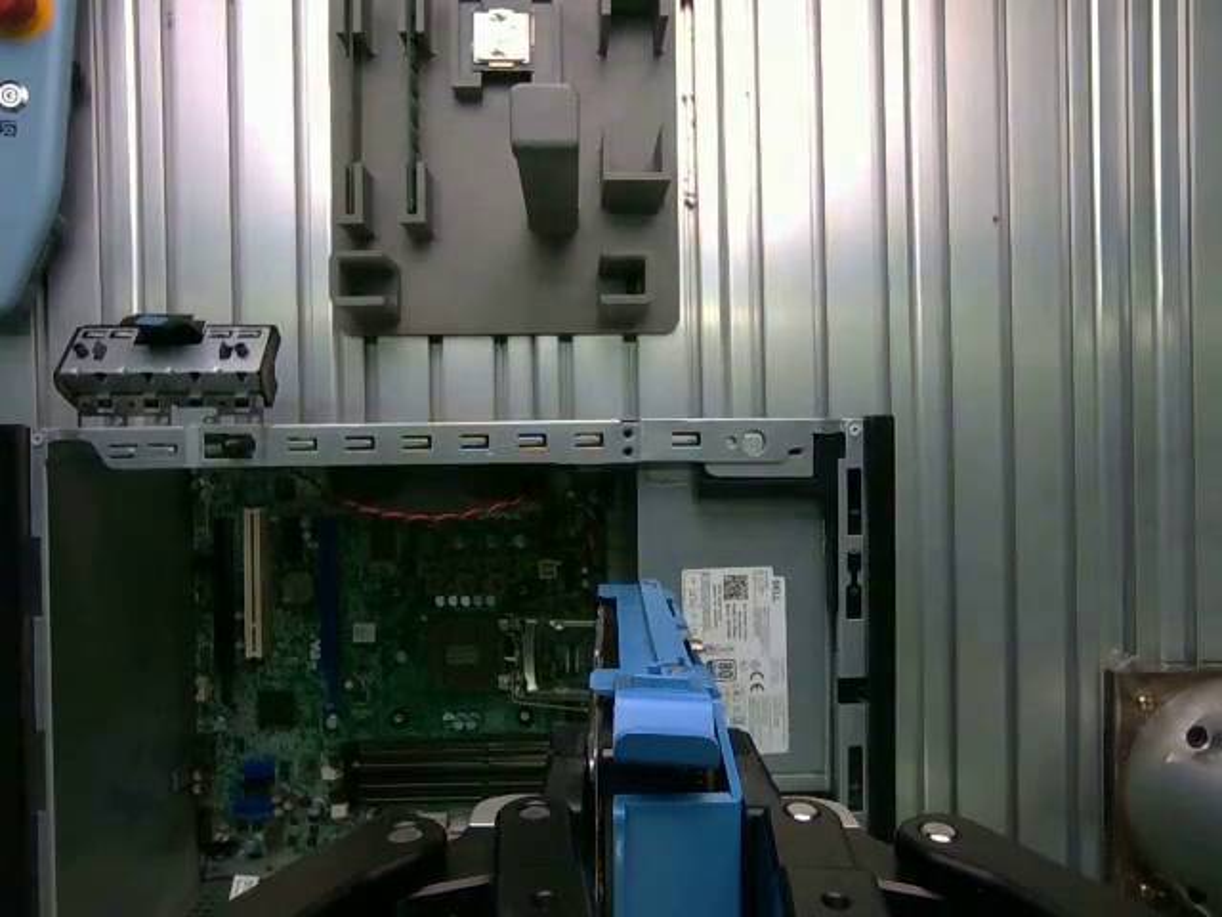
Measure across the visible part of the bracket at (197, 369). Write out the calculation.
Actual span ≈ 9.3 cm
Endpoints: (56, 369), (275, 369)
Apparent span = 275 − 56 = 219 px
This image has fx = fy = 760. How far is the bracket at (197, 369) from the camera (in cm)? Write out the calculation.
Depth = focal length × actual span ÷ apparent span = 760 × 9.3 ÷ 219 = 32.3 cm
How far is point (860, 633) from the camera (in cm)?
30.2
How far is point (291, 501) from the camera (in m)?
0.441
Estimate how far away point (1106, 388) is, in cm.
48.0
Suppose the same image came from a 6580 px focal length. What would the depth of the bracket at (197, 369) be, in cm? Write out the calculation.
Depth = focal length × actual span ÷ apparent span = 6580 × 9.3 ÷ 219 = 279.4 cm
